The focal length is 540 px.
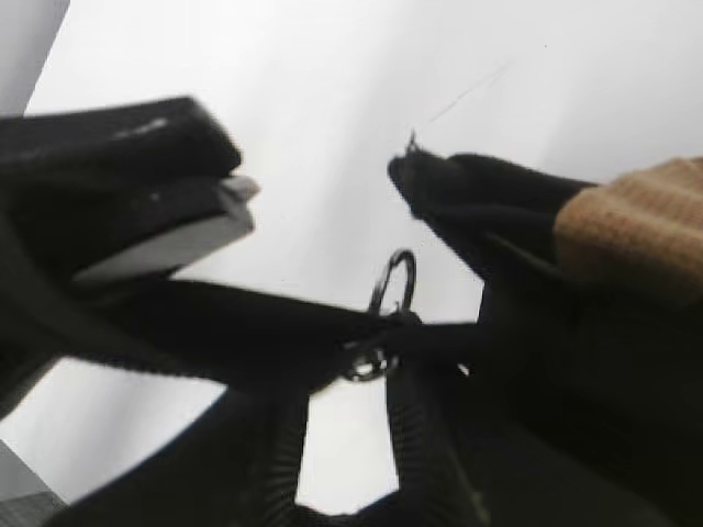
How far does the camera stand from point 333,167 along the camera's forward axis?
334 millimetres

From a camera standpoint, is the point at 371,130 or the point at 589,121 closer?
the point at 589,121

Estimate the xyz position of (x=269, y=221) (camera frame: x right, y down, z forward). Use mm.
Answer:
(-55, -15, 351)

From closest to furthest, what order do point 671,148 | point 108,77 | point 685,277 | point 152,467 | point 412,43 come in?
1. point 152,467
2. point 685,277
3. point 671,148
4. point 412,43
5. point 108,77

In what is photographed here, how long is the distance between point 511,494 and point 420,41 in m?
0.298

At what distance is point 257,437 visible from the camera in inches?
2.86

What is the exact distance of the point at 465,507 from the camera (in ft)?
0.185

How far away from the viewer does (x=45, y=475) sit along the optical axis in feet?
1.374

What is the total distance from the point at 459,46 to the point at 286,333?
0.852 feet

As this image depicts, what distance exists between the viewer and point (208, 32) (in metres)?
0.401

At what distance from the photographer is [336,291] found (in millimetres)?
319

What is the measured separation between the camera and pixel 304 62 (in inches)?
14.00

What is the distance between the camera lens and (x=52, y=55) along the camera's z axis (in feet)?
1.609

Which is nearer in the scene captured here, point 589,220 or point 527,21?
point 589,220

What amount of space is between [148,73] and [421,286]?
0.931 feet

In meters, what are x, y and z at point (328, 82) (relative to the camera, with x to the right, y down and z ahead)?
(-0.016, -0.102, 0.344)

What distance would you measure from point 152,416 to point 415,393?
13.27 inches
